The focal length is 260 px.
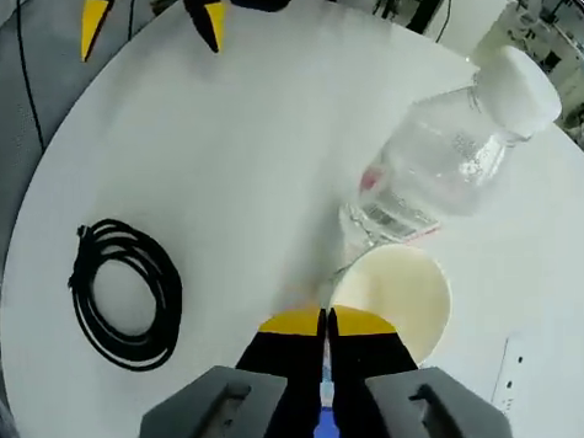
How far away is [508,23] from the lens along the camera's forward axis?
1.95 meters

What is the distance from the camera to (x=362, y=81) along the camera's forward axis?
26.3 cm

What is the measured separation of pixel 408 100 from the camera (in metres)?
0.26

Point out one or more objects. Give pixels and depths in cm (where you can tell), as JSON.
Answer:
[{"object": "cup", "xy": [396, 294], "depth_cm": 12.8}, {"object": "white strip", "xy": [513, 377]}, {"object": "bottle", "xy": [440, 167], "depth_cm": 8.9}, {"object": "cable", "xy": [123, 294]}]

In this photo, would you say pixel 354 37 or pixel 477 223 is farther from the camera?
pixel 354 37

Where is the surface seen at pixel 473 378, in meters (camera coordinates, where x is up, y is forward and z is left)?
(-0.170, 0.177, -0.173)

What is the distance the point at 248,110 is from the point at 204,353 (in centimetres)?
21.8

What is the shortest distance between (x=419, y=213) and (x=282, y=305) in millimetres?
122

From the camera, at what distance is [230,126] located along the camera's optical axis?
0.23 m

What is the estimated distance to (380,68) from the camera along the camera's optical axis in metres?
0.28

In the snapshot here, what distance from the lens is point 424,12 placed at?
0.35 m

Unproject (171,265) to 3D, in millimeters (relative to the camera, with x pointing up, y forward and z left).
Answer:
(-35, 175, 89)

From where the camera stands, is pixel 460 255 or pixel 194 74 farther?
pixel 194 74

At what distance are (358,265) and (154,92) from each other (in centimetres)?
26.3

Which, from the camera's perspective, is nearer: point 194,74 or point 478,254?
point 478,254

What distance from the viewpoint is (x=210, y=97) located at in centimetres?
23.4

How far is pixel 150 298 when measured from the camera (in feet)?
0.58

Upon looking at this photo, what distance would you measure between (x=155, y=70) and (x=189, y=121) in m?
0.10
